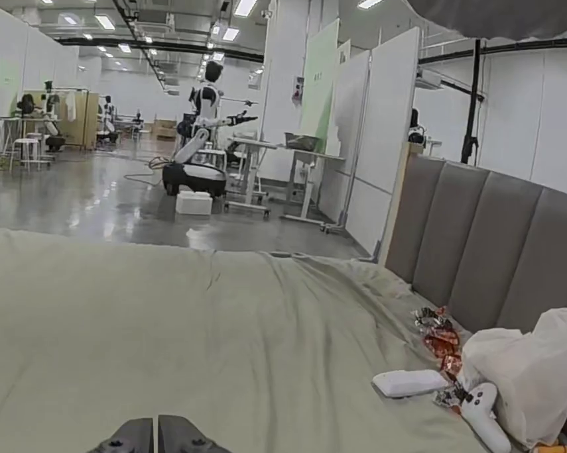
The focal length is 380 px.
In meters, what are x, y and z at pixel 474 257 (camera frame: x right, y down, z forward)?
(0.433, 0.060, 0.796)

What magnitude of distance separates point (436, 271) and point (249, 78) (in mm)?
6526

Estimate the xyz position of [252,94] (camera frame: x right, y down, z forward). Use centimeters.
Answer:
(-46.8, -239.3, 663.3)

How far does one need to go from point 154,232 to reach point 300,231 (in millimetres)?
1372

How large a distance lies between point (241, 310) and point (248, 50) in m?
7.06

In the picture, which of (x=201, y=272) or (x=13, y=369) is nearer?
(x=13, y=369)

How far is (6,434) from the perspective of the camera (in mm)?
272

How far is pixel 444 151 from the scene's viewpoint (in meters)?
7.39

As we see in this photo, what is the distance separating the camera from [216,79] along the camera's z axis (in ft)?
12.95

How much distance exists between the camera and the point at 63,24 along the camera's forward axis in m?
5.76

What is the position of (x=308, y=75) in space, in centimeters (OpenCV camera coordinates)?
(37.4, -181.0, 440.5)

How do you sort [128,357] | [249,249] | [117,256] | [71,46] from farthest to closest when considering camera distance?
[71,46] > [249,249] > [117,256] > [128,357]

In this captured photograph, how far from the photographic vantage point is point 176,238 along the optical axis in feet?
8.70

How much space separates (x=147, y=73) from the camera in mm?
6265

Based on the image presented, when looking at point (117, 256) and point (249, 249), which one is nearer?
point (117, 256)

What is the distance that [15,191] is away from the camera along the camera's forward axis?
10.634 ft

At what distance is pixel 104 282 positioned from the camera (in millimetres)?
683

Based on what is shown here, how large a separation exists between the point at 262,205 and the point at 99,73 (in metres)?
4.31

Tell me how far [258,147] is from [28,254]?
335.4 centimetres

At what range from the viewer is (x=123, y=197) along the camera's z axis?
3.68 metres

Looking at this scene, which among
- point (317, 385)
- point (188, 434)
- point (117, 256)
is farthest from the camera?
point (117, 256)

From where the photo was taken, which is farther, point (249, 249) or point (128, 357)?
point (249, 249)

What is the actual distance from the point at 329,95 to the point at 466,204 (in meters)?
3.16
